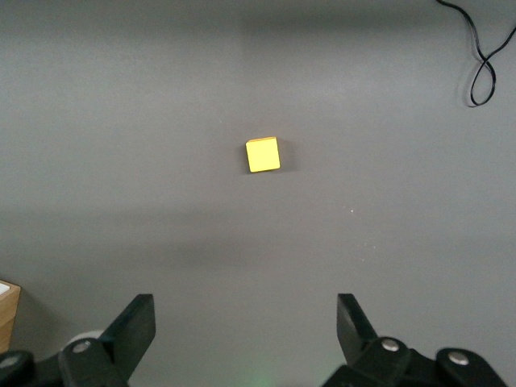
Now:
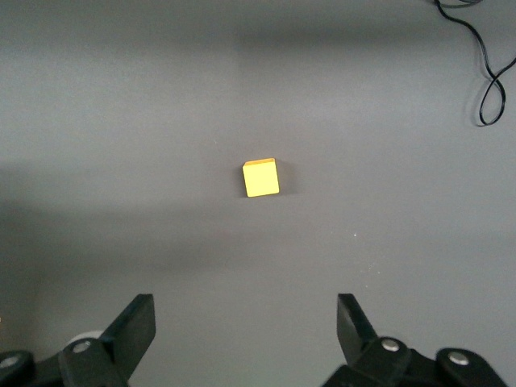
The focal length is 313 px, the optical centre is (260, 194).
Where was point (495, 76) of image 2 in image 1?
[485, 58]
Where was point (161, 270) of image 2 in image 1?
[169, 243]
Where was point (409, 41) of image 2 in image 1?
[403, 25]
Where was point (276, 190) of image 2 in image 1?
[278, 166]
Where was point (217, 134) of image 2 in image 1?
[222, 114]
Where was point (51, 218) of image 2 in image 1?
[67, 194]
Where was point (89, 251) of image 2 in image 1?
[101, 224]
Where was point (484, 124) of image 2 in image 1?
[476, 105]
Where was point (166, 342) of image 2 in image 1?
[173, 312]
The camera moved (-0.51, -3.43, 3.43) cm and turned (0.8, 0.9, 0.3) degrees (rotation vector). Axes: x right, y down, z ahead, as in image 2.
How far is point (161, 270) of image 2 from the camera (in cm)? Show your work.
Match in image 1: (169, 243)
Lens distortion: small
Corrected for the turn = (169, 243) rotated by (-0.8, -0.9, -0.3) degrees = (164, 248)
Parallax in y = 248 − 270 = -22 px
Pixels from centre = 248 − 194 = 54 px
Depth = (focal length × move down − pixels from centre × move ahead) / parallax = (313 × (-3.43) − 54 × 3.43) / (-22) = (-1073.59 − 185.22) / (-22) = -1258.81 / (-22) = 57.2 cm
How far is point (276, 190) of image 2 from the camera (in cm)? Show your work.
Match in image 1: (278, 166)
Lens distortion: small
Corrected for the turn = (278, 166) rotated by (-0.8, -0.9, -0.3) degrees = (273, 170)
Parallax in y = 170 − 190 = -20 px
Pixels from centre = 170 − 194 = -24 px
Depth = (focal length × move down − pixels from centre × move ahead) / parallax = (313 × (-3.43) − (-24) × 3.43) / (-20) = (-1073.59 − (-82.32)) / (-20) = -991.27 / (-20) = 49.6 cm
